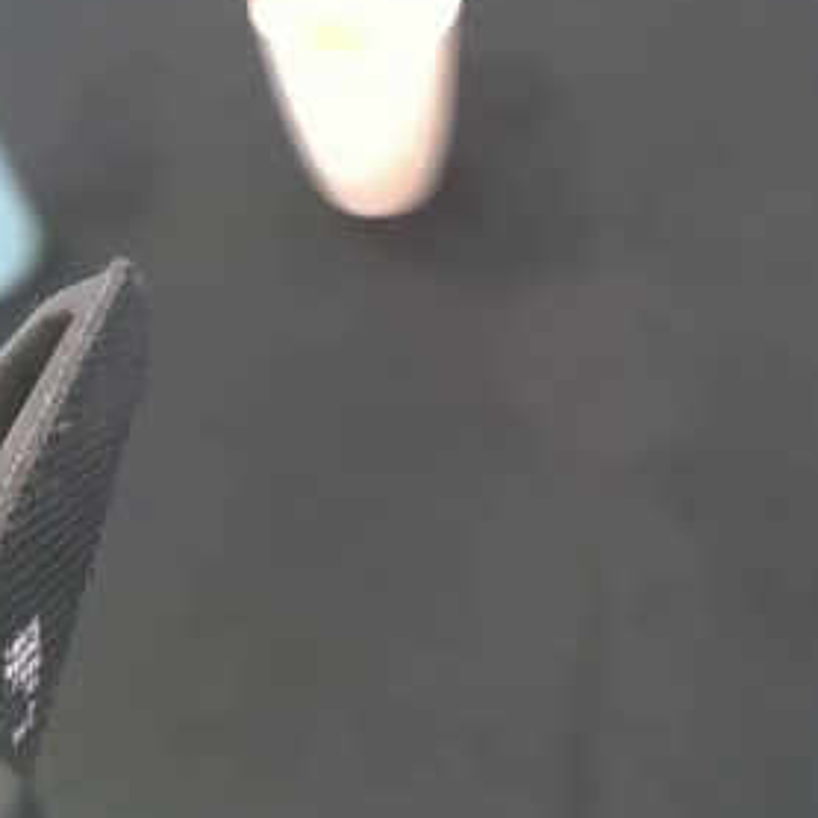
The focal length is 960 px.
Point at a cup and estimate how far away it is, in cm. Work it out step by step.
Position in the image: (354, 4)
Edges: (272, 79), (454, 79)
Apparent size = 454 - 272 = 182 px
Actual size ≈ 7.7 cm
Depth = focal length · actual size / apparent size = 960 · 7.7 / 182 = 40.6 cm
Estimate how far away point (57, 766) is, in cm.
32.6
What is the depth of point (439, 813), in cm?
31.0
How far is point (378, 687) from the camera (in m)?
0.336
